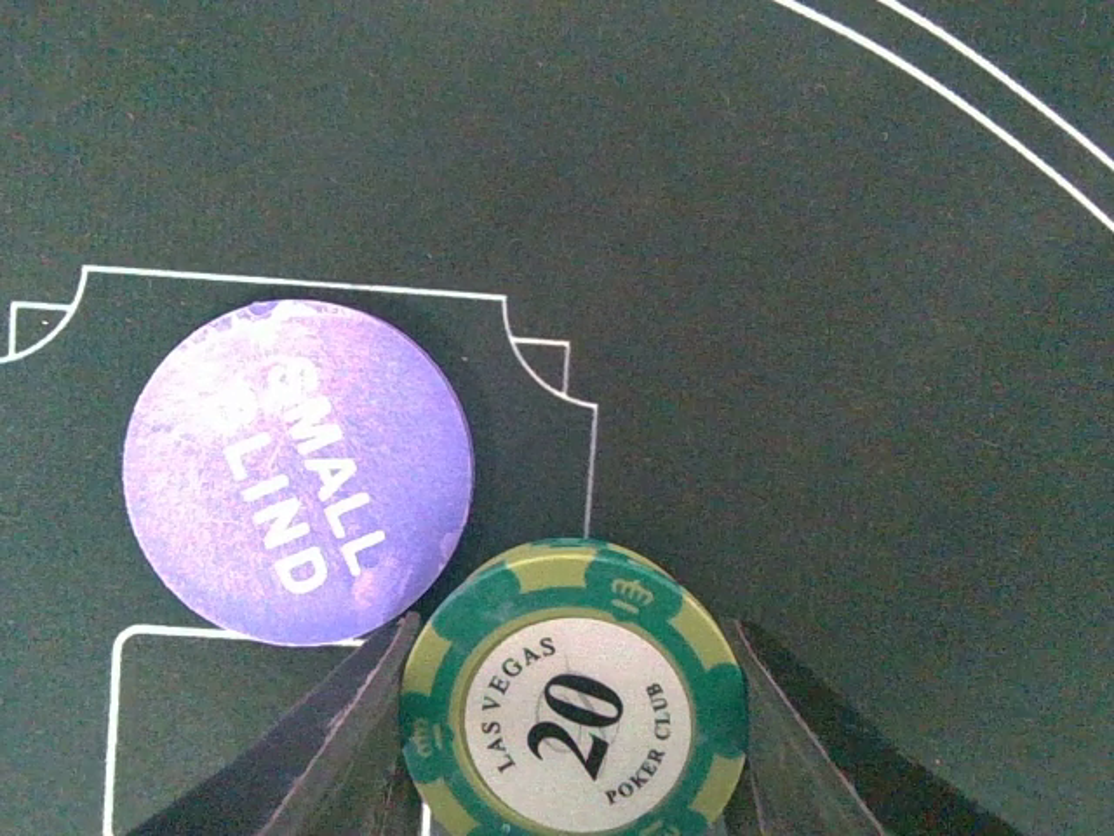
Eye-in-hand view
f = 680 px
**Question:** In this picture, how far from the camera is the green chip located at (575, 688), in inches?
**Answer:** Roughly 3.1 in.

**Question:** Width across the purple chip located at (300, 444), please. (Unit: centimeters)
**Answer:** Roughly 4.7 cm.

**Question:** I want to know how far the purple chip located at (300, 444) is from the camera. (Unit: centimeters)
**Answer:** Roughly 9.1 cm.

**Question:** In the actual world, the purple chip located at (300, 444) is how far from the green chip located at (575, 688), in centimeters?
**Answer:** Roughly 4.7 cm.

